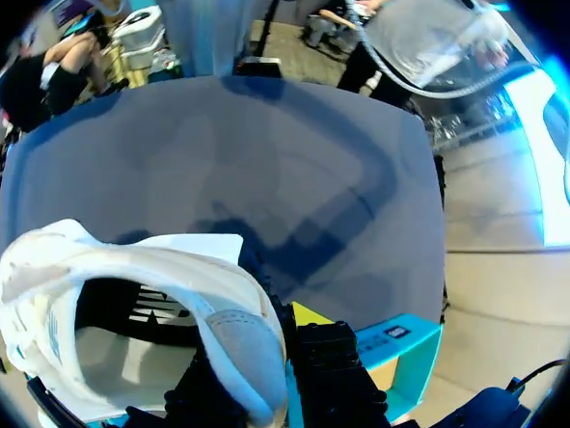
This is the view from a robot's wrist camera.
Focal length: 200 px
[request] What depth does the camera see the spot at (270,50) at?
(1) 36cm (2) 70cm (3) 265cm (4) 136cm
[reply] (4) 136cm
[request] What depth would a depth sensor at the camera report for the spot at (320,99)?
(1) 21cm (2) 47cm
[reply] (2) 47cm
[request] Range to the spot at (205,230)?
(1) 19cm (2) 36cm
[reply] (2) 36cm
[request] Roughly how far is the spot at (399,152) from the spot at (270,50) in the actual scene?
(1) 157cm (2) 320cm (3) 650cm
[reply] (1) 157cm
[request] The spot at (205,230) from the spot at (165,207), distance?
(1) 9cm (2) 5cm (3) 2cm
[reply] (1) 9cm
